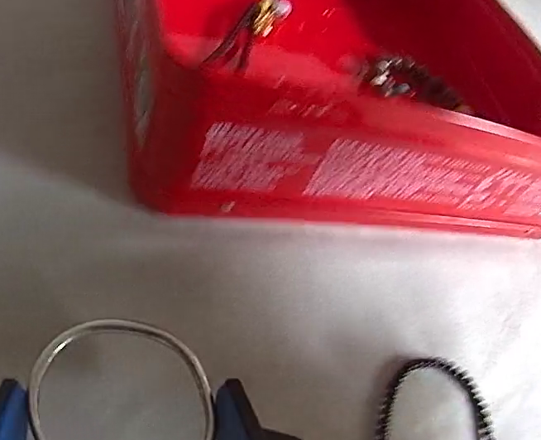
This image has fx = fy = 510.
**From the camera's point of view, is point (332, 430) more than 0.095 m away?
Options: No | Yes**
Yes

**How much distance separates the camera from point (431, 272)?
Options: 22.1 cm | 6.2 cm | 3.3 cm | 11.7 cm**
22.1 cm

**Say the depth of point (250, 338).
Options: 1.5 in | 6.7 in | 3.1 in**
6.7 in

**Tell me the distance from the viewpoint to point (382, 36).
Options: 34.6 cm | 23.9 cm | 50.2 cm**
34.6 cm

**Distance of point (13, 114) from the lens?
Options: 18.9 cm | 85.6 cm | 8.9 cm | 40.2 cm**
18.9 cm

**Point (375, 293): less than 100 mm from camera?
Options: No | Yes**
No

